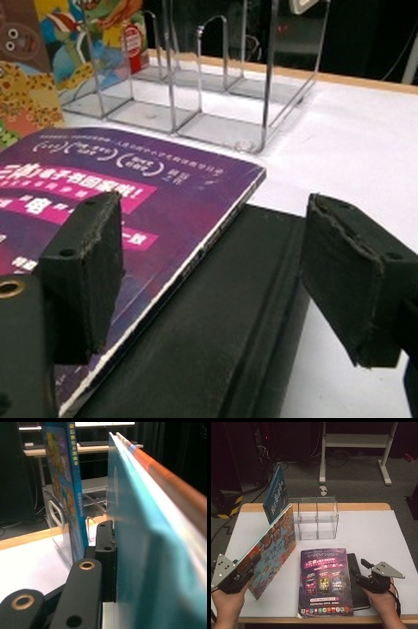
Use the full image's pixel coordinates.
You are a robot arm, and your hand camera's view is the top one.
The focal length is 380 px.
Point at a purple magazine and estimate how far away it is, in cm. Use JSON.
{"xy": [30, 216], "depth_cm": 18.1}
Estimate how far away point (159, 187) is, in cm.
19.5
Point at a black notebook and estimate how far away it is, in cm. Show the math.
Pixel: (224, 321)
Endpoints: (169, 300), (285, 394)
Size in pixels = sqrt((285 - 169)^2 + (394 - 300)^2) = 149 px
True size ≈ 5.3 cm
Distance from the camera = focal length * true size / size in pixels = 380 * 5.3 / 149 = 13.5 cm
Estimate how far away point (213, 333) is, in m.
0.137
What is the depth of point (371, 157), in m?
0.285
